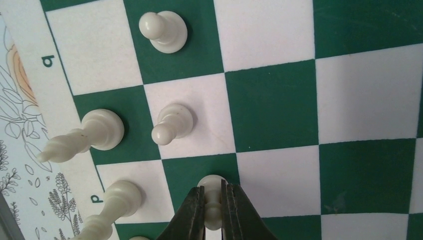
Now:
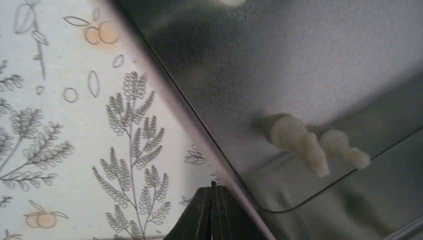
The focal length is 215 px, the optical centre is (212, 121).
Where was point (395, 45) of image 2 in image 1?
out of view
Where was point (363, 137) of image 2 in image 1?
out of view
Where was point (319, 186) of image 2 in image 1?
out of view
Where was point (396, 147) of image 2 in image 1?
out of view
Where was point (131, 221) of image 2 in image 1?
out of view
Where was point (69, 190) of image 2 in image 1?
out of view
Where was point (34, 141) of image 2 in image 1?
out of view
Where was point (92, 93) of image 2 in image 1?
out of view
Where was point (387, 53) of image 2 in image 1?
out of view
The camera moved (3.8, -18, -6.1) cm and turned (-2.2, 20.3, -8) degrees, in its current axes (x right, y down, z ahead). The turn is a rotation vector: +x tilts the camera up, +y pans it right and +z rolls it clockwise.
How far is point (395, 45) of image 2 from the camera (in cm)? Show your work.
Same point in image 1: out of view, so can't triangulate
Estimated depth ≈ 10.6 cm
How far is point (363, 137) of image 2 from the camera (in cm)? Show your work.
Same point in image 1: out of view, so can't triangulate
Estimated depth ≈ 12.3 cm
